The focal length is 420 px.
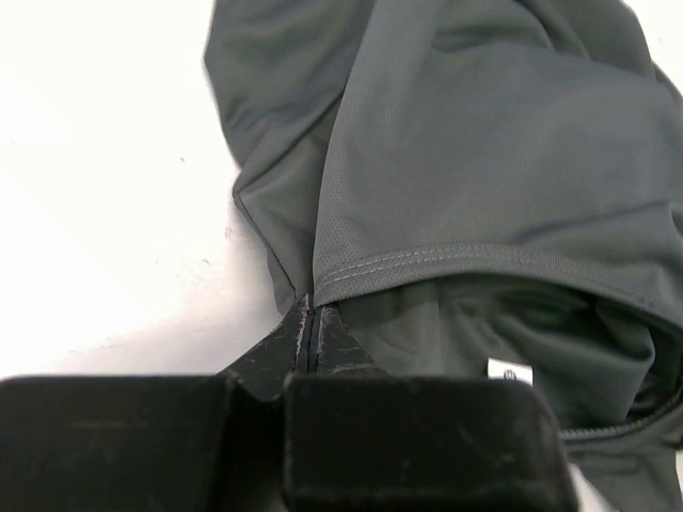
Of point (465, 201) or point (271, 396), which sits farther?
point (465, 201)

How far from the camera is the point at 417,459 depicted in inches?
1.20

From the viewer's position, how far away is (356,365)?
0.281ft

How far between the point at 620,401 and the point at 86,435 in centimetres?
23.8

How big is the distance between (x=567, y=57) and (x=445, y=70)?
0.247 feet

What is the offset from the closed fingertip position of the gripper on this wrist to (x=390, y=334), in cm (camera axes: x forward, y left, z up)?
(3.8, -3.1, -1.6)

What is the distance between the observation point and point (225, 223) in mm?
223

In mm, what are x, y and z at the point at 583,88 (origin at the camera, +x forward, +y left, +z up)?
(213, -129, 89)

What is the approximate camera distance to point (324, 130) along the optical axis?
0.209 metres

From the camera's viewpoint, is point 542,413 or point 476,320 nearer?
point 542,413

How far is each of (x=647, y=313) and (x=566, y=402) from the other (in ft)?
0.193

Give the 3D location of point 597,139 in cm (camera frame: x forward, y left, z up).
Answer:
(20.6, -13.1, 6.0)

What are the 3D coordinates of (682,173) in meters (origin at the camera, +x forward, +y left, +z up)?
(0.220, -0.186, 0.046)

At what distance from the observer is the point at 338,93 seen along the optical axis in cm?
21.1

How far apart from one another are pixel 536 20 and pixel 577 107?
61 mm

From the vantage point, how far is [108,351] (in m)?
0.212

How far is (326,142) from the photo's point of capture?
207 mm

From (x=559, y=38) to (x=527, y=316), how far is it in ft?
0.532

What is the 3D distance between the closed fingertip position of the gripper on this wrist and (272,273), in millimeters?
70

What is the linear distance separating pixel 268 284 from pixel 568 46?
219 millimetres

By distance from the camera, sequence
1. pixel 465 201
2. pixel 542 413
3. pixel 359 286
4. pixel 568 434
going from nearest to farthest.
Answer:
1. pixel 542 413
2. pixel 359 286
3. pixel 465 201
4. pixel 568 434

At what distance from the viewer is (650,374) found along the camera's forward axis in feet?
0.682

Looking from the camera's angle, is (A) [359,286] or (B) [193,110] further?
(B) [193,110]

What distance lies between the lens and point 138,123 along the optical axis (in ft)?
0.714

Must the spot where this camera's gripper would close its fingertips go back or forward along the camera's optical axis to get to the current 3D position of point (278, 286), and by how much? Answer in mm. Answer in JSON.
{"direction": "forward", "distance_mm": 62}

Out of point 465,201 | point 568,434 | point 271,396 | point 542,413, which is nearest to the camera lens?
point 542,413

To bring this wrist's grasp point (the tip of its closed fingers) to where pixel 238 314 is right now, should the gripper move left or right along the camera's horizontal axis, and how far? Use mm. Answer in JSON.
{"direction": "left", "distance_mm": 45}
